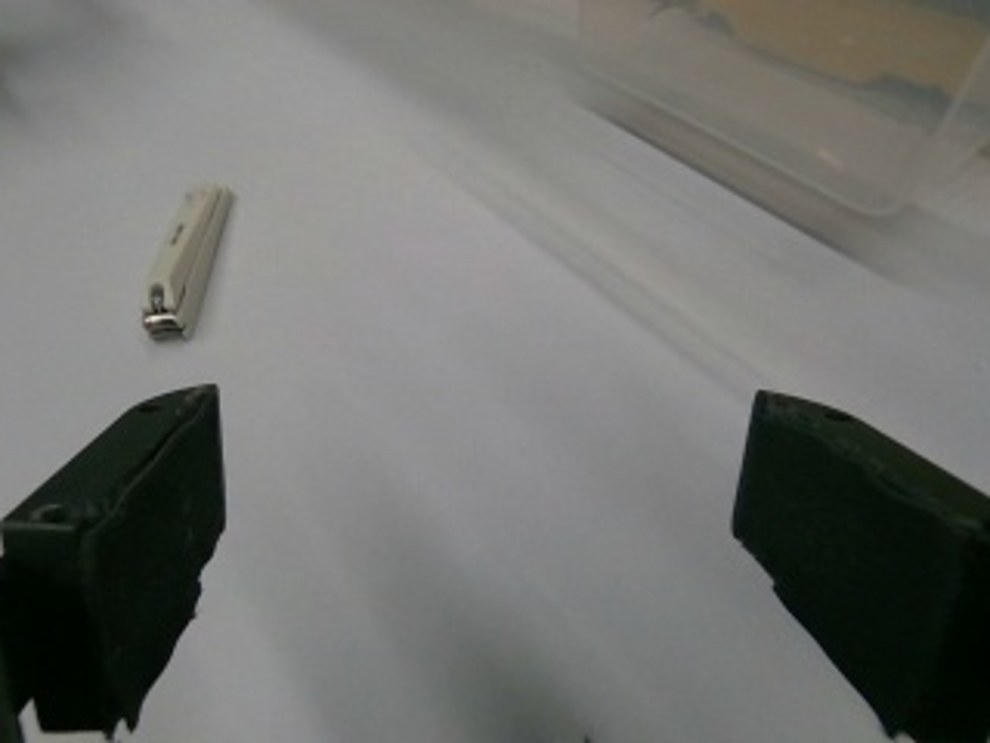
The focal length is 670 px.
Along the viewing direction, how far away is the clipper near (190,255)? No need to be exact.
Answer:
Roughly 22cm
